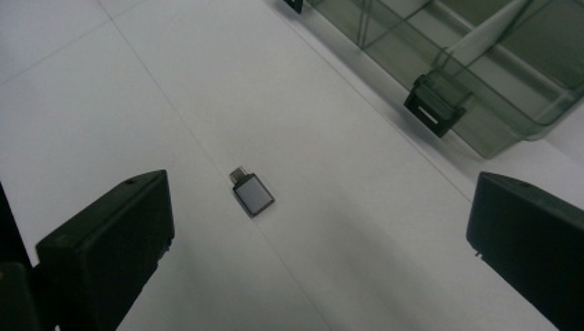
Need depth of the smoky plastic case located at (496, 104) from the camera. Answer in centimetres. 12.2 cm
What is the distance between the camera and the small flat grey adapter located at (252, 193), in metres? 0.154 m
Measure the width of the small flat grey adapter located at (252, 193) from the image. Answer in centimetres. 1.4 cm
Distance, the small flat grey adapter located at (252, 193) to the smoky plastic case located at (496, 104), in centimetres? 11.6 cm
